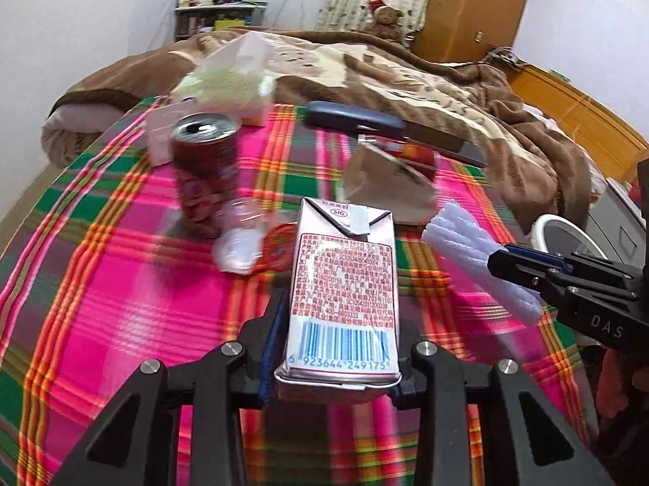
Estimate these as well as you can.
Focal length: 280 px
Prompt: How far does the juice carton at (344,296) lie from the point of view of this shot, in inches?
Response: 3.3 inches

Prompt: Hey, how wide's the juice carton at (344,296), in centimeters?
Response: 3.4 centimeters

